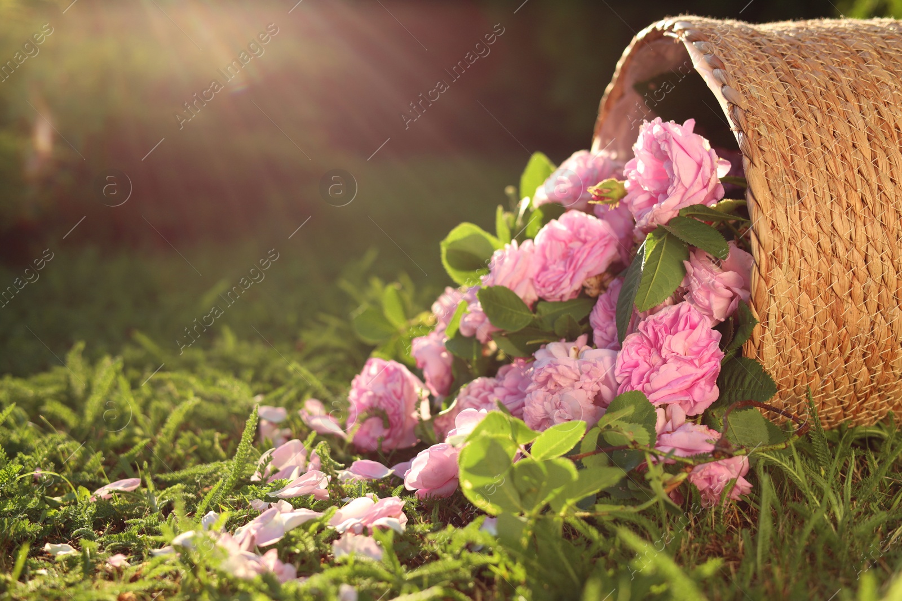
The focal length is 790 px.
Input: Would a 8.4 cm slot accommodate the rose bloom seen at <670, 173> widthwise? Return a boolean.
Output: True
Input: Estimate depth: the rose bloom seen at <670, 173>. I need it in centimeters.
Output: Its depth is about 43.9 cm.
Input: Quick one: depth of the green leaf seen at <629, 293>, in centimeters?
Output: It's 44.7 cm away.
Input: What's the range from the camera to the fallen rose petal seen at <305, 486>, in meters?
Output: Depth: 0.477 m.
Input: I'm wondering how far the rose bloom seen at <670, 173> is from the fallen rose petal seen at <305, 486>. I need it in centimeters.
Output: I get 28.2 cm.
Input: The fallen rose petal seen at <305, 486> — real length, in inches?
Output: Probably 1.5 in.
